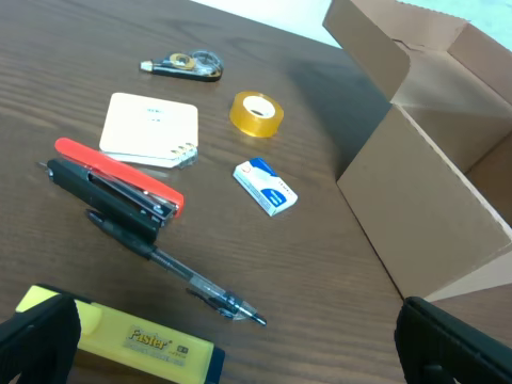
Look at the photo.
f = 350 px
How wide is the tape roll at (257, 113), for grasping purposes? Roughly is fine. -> I'd say 2 inches.
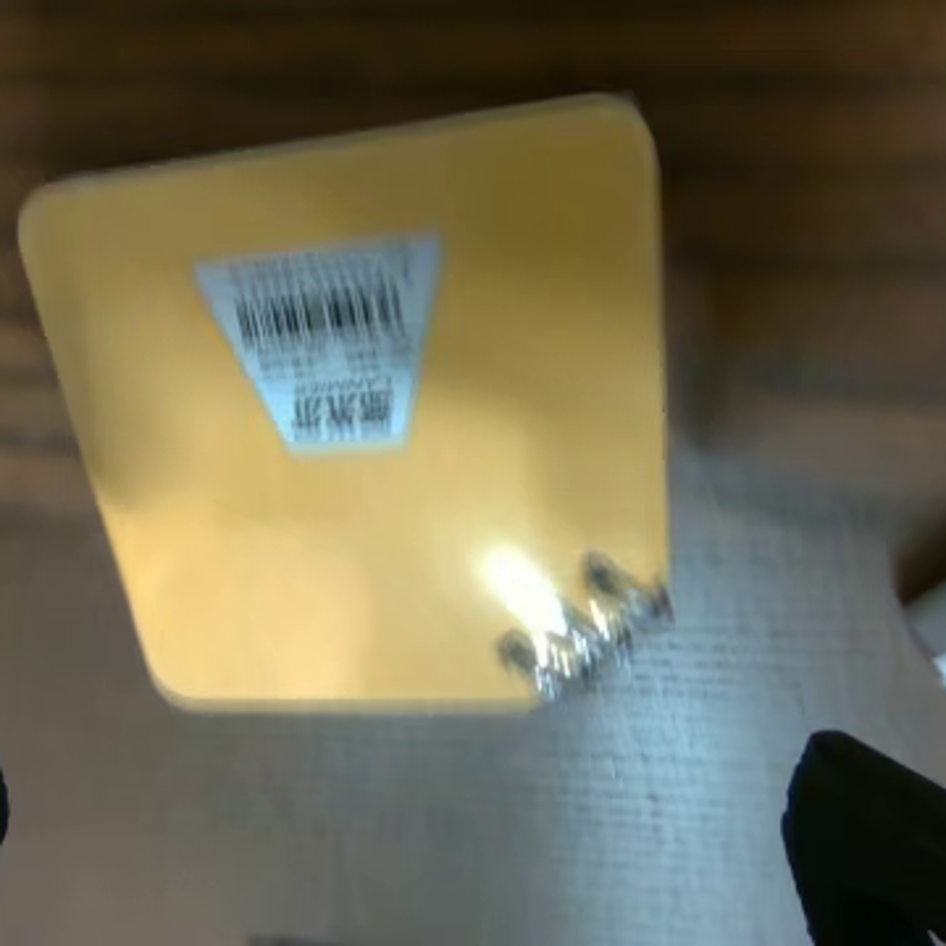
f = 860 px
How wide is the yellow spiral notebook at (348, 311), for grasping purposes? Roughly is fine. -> I'd say 3 inches.
